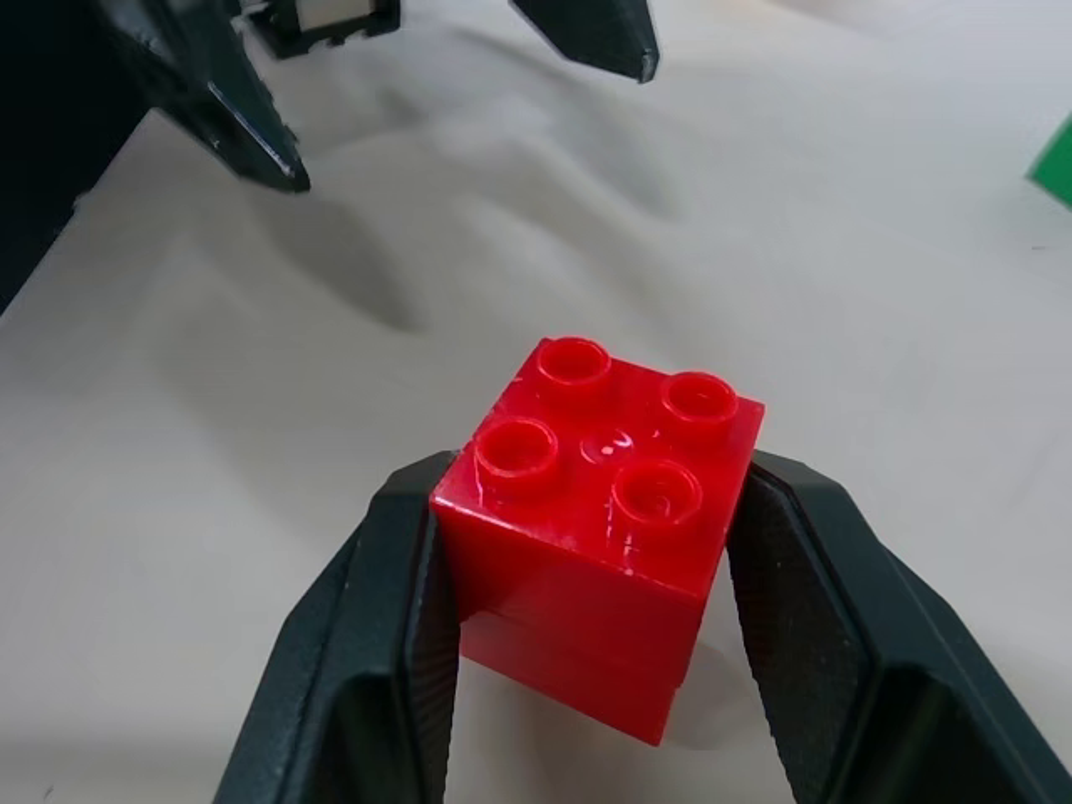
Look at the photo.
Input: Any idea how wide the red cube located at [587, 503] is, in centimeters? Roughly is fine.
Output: Approximately 3 centimeters
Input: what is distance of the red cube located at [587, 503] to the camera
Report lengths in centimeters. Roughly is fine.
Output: Approximately 7 centimeters
